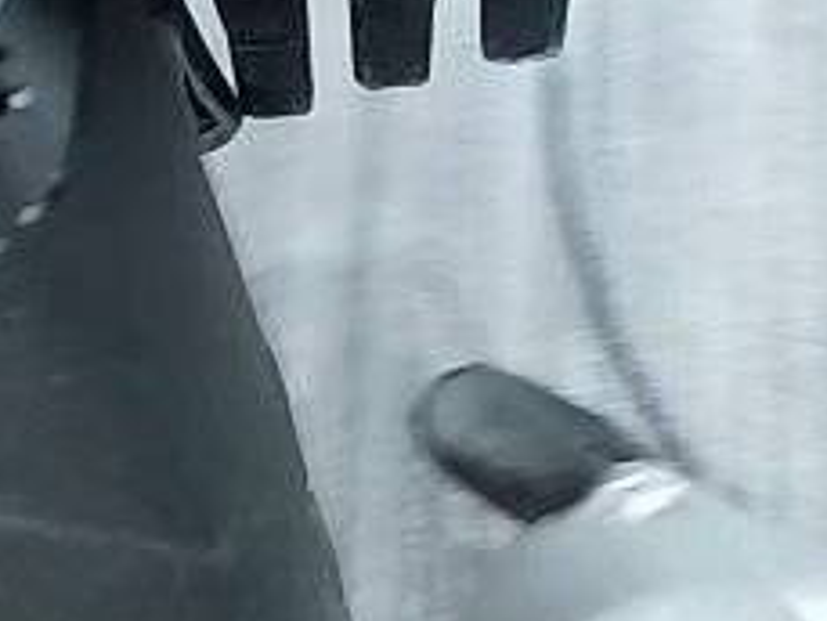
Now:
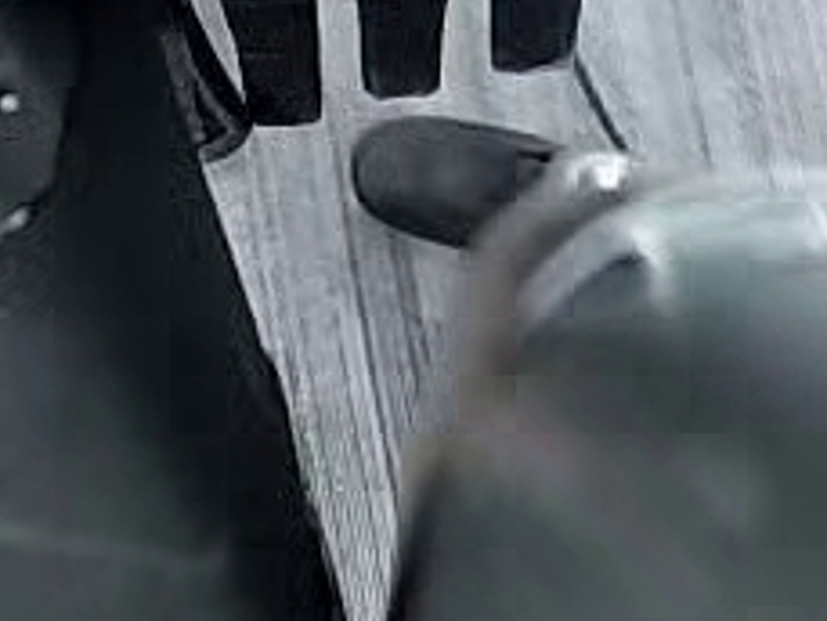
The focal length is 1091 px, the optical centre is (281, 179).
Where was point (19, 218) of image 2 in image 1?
on the gripper
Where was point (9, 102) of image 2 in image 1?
on the gripper
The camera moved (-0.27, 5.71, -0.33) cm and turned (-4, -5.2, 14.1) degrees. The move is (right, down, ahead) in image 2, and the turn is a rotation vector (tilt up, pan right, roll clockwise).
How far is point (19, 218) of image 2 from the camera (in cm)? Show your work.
Match in image 1: it moves with the camera, so can't triangulate
Depth: about 6.2 cm
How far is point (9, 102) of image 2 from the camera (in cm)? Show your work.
Match in image 1: it moves with the camera, so can't triangulate
Depth: about 6.1 cm
